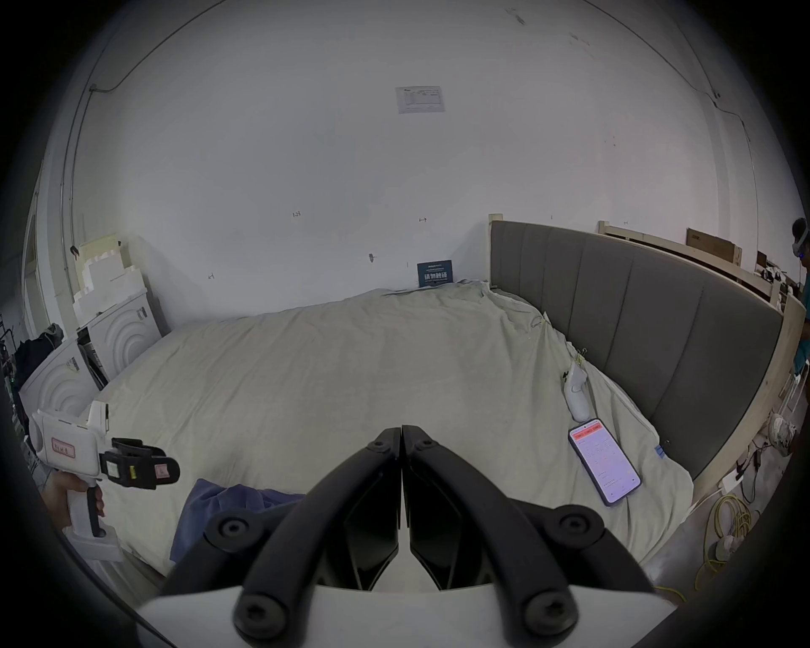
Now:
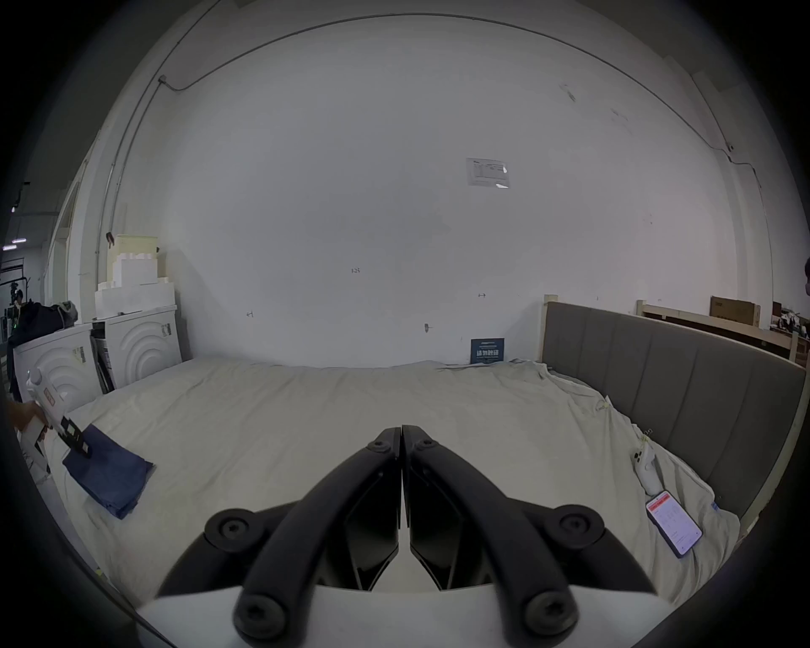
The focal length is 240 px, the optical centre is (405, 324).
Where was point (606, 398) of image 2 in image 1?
[544, 314]
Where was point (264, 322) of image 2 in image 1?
[224, 281]
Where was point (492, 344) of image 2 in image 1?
[439, 267]
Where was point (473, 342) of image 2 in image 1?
[420, 266]
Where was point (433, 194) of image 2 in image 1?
[363, 128]
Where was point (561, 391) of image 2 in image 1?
[498, 307]
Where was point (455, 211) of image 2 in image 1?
[387, 140]
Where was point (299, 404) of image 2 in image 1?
[255, 346]
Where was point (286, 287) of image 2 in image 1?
[238, 243]
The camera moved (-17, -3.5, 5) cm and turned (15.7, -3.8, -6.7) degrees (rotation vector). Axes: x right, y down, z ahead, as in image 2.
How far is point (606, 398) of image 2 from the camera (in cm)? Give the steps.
In image 1: (544, 314)
Lens distortion: too large to triangulate
Estimated depth ≈ 54.9 cm
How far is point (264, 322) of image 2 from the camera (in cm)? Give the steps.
In image 1: (224, 281)
Lens distortion: too large to triangulate
Estimated depth ≈ 117.2 cm
